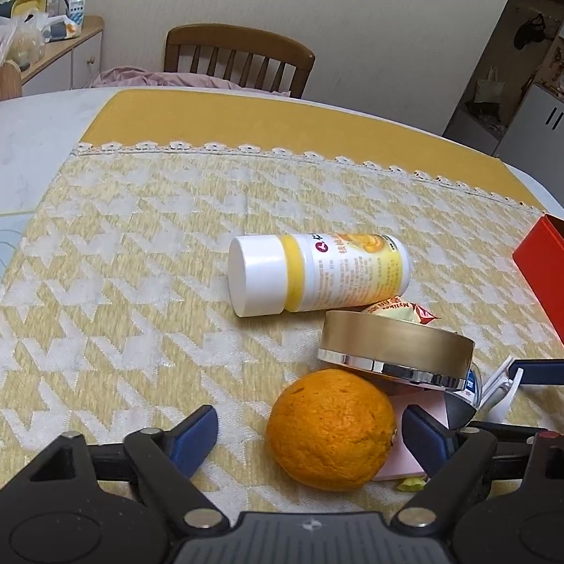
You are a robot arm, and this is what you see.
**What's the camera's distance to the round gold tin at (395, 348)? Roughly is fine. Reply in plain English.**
In camera coordinates, the round gold tin at (395, 348) has a depth of 14 centimeters.

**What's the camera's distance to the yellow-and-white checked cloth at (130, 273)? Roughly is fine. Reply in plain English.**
In camera coordinates, the yellow-and-white checked cloth at (130, 273) has a depth of 21 centimeters.

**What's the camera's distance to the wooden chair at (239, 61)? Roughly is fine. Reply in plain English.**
In camera coordinates, the wooden chair at (239, 61) has a depth of 85 centimeters.

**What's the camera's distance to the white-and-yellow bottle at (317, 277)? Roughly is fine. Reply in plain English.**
In camera coordinates, the white-and-yellow bottle at (317, 277) has a depth of 19 centimeters.

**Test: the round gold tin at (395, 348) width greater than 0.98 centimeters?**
yes

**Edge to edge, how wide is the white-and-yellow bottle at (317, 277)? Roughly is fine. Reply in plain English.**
Width-wise, the white-and-yellow bottle at (317, 277) comes in at 4 centimeters.

